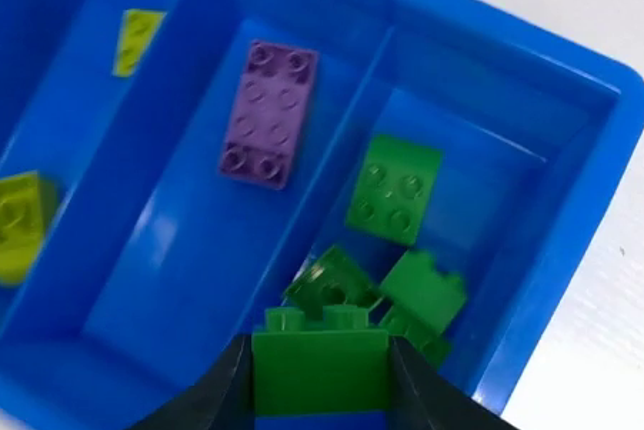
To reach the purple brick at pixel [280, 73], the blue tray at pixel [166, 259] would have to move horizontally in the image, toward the right.
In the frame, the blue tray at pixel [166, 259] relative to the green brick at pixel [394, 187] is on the left.
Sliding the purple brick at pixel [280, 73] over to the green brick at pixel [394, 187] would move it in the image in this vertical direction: down.
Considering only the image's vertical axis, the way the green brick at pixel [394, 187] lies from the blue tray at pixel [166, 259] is up.
